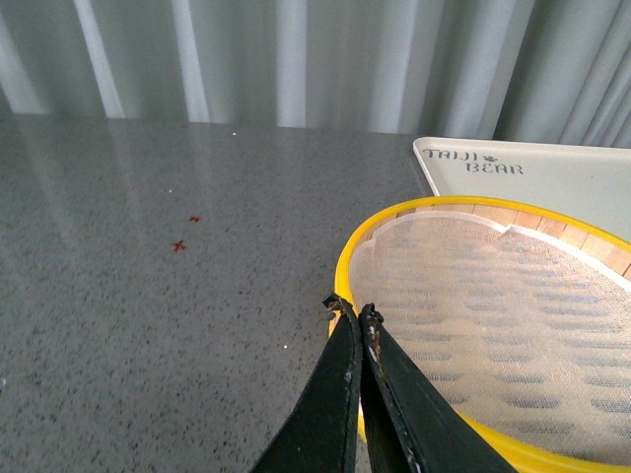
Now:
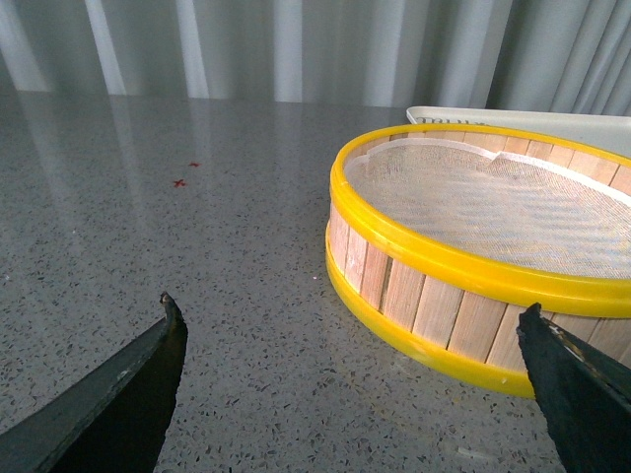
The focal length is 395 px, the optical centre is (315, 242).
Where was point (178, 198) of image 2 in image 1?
[179, 267]
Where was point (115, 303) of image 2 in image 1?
[115, 417]
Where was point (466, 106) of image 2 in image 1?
[475, 135]
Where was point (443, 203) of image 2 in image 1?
[450, 291]
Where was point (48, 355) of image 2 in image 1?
out of view
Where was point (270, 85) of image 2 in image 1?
[273, 109]
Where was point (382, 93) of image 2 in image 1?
[388, 117]
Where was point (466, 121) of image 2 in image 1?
[474, 156]
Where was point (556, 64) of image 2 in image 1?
[568, 94]
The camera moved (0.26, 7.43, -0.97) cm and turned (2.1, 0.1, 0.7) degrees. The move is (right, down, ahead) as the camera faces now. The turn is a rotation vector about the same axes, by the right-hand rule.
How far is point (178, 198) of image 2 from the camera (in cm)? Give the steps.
In image 1: (179, 267)
Lens distortion: small
Corrected for the turn = (179, 267) rotated by (-2.1, -0.1, -0.7) degrees = (178, 283)
Shift in y = 283 − 198 = 85 px
Pixels from centre = 283 − 242 = 41 px
Depth = (focal length × move down − pixels from centre × move ahead) ÷ shift = (395 × 7.43 − 41 × (-0.97)) ÷ 85 = (2934.85 − (-39.77)) ÷ 85 = 2974.62 ÷ 85 = 35.0 cm
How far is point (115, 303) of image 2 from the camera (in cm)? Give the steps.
In image 1: (115, 417)
Lens distortion: small
Corrected for the turn = (115, 417) rotated by (-2.1, -0.1, -0.7) degrees = (113, 437)
Shift in y = 437 − 303 = 134 px
Pixels from centre = 437 − 242 = 195 px
Depth = (focal length × move down − pixels from centre × move ahead) ÷ shift = (395 × 7.43 − 195 × (-0.97)) ÷ 134 = (2934.85 − (-189.15)) ÷ 134 = 3124 ÷ 134 = 23.3 cm
